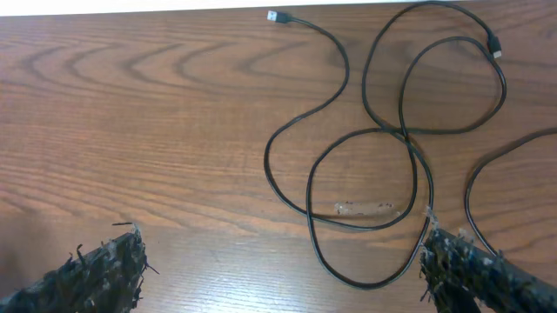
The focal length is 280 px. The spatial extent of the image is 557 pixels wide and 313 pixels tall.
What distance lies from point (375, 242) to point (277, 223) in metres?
0.128

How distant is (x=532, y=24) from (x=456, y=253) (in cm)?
47.3

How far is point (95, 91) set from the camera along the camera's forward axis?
46.4 centimetres

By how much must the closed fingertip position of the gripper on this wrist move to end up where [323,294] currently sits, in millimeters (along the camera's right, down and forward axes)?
(60, 140, 258)

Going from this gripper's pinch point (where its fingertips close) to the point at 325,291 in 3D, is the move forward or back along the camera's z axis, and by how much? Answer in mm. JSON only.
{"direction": "forward", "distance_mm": 258}

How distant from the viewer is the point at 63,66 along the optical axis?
1.587 ft

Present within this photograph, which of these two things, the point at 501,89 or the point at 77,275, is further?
the point at 501,89

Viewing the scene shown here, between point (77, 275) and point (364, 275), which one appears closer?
point (77, 275)

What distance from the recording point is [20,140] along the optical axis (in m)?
0.466

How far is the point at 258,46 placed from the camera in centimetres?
43.6

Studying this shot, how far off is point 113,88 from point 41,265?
0.290 m

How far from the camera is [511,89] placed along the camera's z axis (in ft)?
1.208

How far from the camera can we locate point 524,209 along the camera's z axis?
338 millimetres

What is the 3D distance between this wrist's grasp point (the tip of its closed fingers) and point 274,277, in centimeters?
29.7

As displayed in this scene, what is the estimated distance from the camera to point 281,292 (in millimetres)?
360

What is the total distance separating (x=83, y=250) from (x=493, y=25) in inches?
26.30

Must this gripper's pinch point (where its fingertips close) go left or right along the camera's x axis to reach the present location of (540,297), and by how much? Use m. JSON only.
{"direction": "right", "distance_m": 0.052}

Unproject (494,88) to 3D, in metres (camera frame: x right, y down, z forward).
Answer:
(0.291, -0.089, 0.371)

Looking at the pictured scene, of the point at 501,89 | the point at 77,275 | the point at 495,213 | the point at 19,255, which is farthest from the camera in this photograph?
the point at 19,255

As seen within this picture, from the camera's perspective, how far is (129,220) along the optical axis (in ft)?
1.344

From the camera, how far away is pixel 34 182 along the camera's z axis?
1.462 feet

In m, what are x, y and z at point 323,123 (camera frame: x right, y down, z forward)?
(0.067, -0.044, 0.397)

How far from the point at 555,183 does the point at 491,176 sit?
2.74 inches

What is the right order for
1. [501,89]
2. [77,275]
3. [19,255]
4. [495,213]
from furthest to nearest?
[19,255] → [501,89] → [495,213] → [77,275]

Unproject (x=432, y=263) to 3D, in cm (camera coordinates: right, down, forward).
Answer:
(4.9, 3.4, 8.7)
